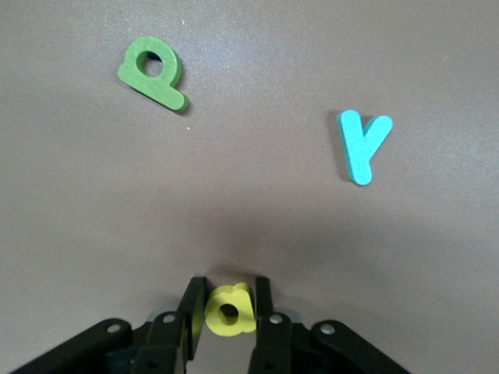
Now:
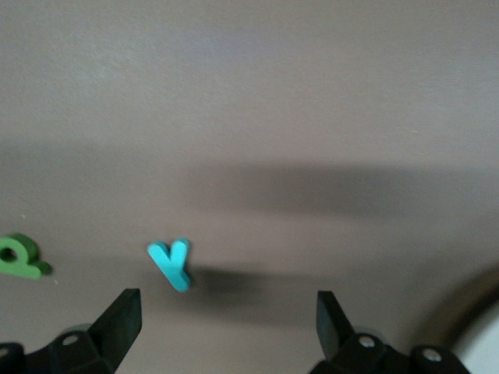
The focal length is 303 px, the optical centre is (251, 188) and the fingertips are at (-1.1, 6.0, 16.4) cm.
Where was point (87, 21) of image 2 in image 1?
out of view
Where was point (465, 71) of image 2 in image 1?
out of view
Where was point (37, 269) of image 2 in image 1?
[181, 99]
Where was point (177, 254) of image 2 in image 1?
[374, 135]
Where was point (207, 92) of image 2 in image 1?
out of view
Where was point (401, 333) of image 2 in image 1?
out of view
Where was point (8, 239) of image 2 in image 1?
[156, 40]
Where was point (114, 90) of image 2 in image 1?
out of view
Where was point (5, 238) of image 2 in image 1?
[153, 38]
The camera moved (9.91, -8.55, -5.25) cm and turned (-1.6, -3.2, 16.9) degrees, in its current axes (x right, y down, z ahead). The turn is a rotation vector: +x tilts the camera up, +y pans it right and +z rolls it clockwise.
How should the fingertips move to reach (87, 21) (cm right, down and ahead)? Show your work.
Match in image 1: out of view, so can't triangulate
Estimated depth ≈ 16.6 cm
Right of the camera ≈ -9.1 cm
Down from the camera ≈ -9.3 cm
Offset = (right, down, depth) - fingertips = (-9.1, -9.3, 16.6) - (-1.1, 6.0, 16.4) = (-8.0, -15.3, 0.2) cm
Between the fingers? no
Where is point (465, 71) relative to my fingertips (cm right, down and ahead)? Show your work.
Match in image 1: out of view, so can't triangulate
Estimated depth ≈ 16.8 cm
Right of the camera ≈ 12.1 cm
Down from the camera ≈ -6.6 cm
Offset = (right, down, depth) - fingertips = (12.1, -6.6, 16.8) - (-1.1, 6.0, 16.4) = (13.2, -12.6, 0.4) cm
Between the fingers? no
